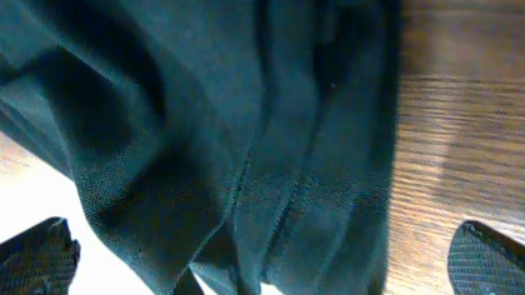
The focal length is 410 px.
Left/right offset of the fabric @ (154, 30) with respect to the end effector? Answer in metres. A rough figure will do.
It comes to 0.03m left.
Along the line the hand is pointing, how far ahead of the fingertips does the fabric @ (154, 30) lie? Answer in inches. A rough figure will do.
Estimated 2in.
